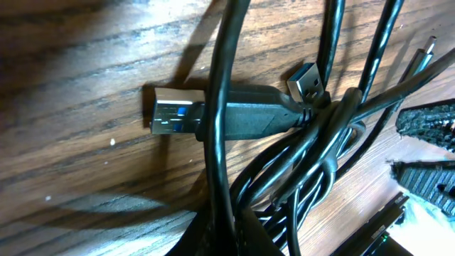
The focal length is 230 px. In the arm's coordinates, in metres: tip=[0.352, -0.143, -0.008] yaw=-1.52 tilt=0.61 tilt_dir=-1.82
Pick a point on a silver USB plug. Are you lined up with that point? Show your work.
Silver USB plug: pixel (170, 116)
Where the gripper would land if lowered straight down: (219, 201)
Offset right in the picture ≈ -0.016 m
Offset up in the picture ≈ 0.052 m
Picture right, in the arm's axes = (cos(yaw), sin(yaw)) = (cos(-1.52), sin(-1.52)) = (0.051, -0.999)
Picture up, in the arm's axes = (-sin(yaw), cos(yaw)) = (0.999, 0.051)
Move = offset right · picture right + offset up · picture up = -0.016 · (0.051, -0.999) + 0.052 · (0.999, 0.051) = (0.051, 0.019) m
Goal = tip + move = (0.352, -0.143) + (0.051, 0.019) = (0.403, -0.124) m
Length of the move = √(0.051² + 0.019²) = 0.054 m
Lined up (within 0.02 m)? 0.054 ≥ 0.02, so no
